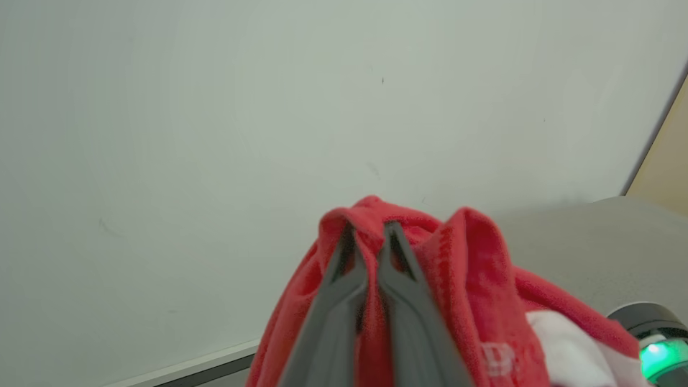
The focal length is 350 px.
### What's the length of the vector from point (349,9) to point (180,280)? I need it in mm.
Estimated: 500 millimetres.

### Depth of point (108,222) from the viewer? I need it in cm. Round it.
48 centimetres, roughly.

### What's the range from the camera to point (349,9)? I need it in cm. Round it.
Depth: 53 centimetres.

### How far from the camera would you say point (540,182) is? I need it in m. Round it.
That's 1.05 metres.

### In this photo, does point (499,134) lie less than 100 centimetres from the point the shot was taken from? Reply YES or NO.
YES

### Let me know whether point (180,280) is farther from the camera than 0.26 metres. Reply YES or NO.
YES

